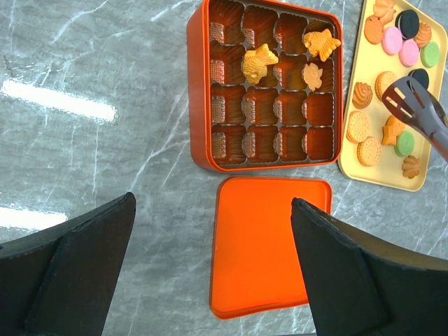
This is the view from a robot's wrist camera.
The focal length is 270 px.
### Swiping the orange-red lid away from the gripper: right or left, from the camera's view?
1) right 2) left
1) right

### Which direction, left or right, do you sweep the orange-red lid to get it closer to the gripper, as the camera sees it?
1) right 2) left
2) left

